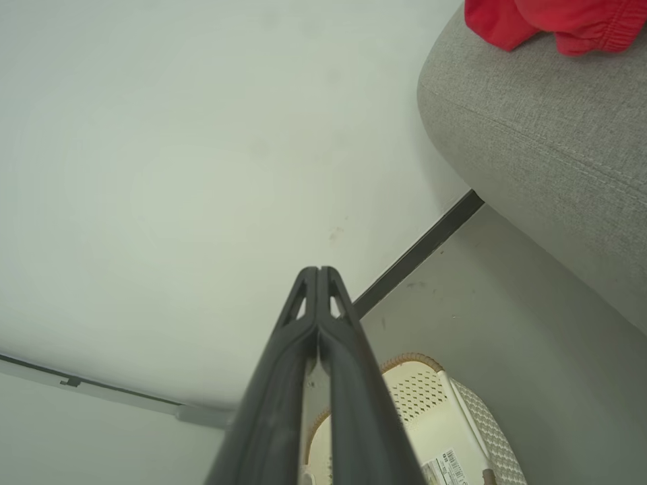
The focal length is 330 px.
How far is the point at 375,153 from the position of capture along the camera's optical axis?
1.925 ft

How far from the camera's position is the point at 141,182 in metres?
0.565

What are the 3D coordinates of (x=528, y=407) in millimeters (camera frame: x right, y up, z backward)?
(298, -239, -446)

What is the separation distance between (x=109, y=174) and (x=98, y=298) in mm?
288

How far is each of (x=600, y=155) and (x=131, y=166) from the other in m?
0.600

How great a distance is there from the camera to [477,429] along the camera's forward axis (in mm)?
354

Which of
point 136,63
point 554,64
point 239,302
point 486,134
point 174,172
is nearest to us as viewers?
point 554,64

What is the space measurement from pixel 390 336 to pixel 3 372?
2.810 feet

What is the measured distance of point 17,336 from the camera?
0.706m

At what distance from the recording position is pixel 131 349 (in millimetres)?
772

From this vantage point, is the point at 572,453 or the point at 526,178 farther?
the point at 572,453

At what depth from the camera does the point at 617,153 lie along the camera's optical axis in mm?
184

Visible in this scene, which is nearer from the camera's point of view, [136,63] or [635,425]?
[635,425]

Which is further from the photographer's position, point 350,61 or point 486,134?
point 350,61

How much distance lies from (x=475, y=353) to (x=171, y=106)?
630 millimetres

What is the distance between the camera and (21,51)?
44.2 cm

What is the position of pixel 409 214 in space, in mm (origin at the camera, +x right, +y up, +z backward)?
(174, 56, -665)

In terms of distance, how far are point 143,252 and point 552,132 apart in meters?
0.657

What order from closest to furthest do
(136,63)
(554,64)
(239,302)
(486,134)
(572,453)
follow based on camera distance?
(554,64) < (486,134) < (572,453) < (136,63) < (239,302)

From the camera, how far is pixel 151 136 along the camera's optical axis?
527 mm

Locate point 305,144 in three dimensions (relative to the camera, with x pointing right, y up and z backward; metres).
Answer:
(-0.029, 0.163, -0.563)

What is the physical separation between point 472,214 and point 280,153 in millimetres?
409

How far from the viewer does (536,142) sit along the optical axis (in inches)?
9.53
